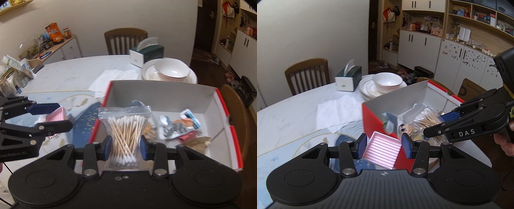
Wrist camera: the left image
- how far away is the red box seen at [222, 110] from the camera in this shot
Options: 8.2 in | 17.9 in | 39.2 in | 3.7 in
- 8.2 in
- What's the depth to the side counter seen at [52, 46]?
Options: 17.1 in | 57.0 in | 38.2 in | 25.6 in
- 38.2 in
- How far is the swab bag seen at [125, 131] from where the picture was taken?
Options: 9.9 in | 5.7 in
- 5.7 in
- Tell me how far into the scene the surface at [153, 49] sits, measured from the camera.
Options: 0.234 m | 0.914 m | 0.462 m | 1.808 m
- 0.462 m
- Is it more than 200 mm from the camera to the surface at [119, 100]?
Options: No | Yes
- Yes
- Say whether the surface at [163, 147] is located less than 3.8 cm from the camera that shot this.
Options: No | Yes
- No
